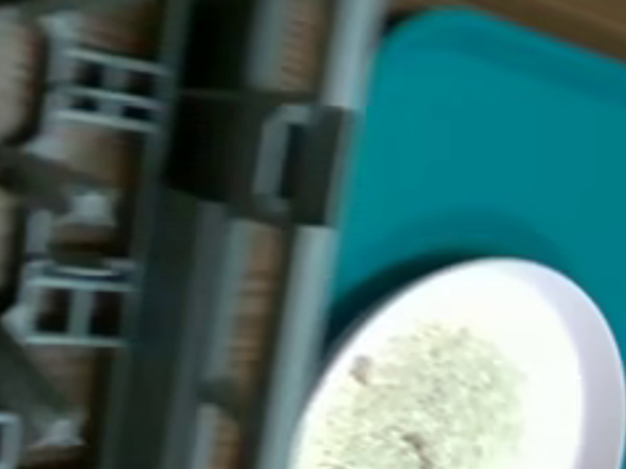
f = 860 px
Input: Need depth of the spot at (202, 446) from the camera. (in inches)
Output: 9.4 inches.
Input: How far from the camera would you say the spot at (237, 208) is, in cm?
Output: 23.5 centimeters.
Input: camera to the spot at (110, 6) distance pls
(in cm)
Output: 26.5 centimeters.
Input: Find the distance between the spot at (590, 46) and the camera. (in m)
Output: 0.404 meters.
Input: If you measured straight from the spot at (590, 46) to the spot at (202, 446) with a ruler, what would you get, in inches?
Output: 10.5 inches.
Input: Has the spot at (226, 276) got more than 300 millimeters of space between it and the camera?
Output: No.
